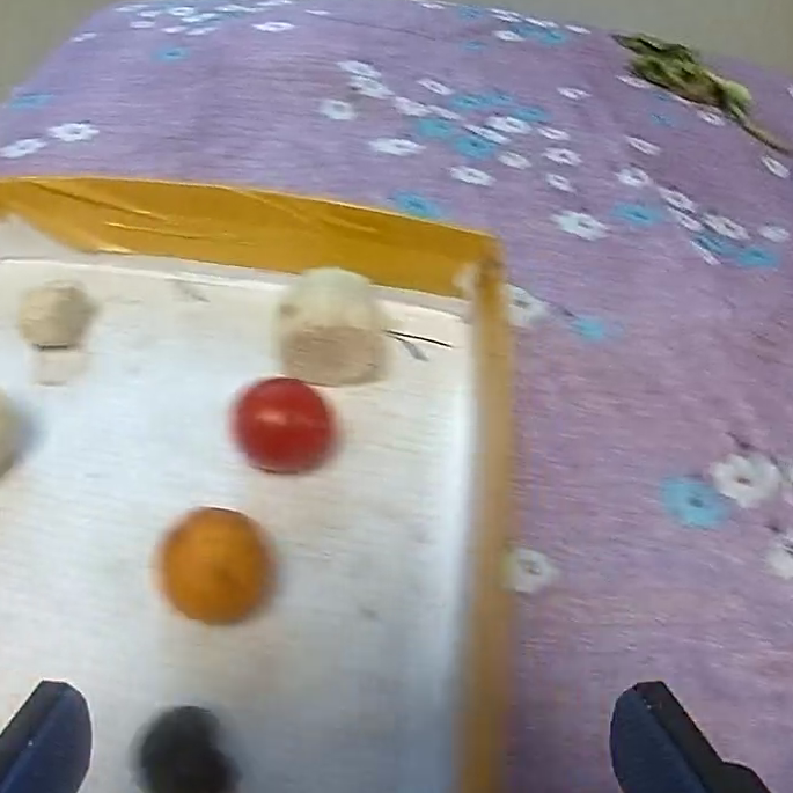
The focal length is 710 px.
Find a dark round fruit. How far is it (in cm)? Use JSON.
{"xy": [186, 756], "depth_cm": 16.0}
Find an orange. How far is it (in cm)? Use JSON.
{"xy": [215, 565], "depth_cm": 18.2}
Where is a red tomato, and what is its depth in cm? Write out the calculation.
Pixel: (285, 424)
Endpoints: (229, 425), (337, 425)
Size in the image = 337 - 229 = 108 px
Physical size ~ 3.3 cm
Depth = focal length * physical size / size in the image = 710 * 3.3 / 108 = 21.7 cm
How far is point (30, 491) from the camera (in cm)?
21.7
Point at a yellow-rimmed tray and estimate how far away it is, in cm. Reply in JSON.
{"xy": [493, 505], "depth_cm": 19.2}
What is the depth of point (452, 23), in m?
0.488
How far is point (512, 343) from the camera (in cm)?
27.2
